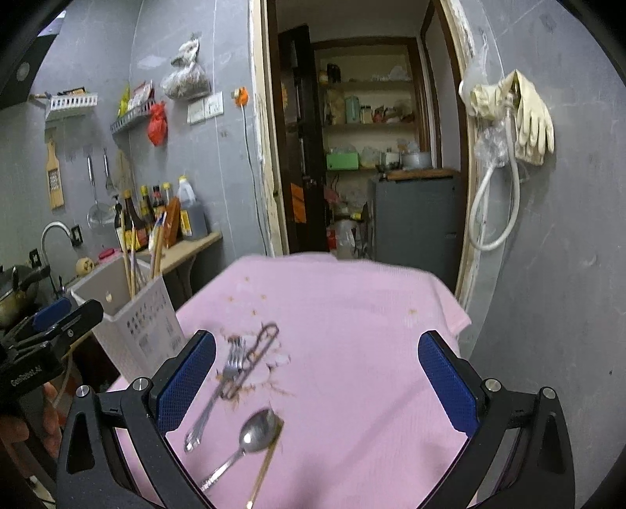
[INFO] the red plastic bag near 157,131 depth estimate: 70 cm.
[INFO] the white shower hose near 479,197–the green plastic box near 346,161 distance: 139 cm.
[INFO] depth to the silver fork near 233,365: 30 cm.
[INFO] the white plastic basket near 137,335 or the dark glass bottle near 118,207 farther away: The dark glass bottle.
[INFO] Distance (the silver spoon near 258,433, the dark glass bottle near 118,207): 106 cm.
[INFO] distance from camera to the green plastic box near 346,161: 174 cm.
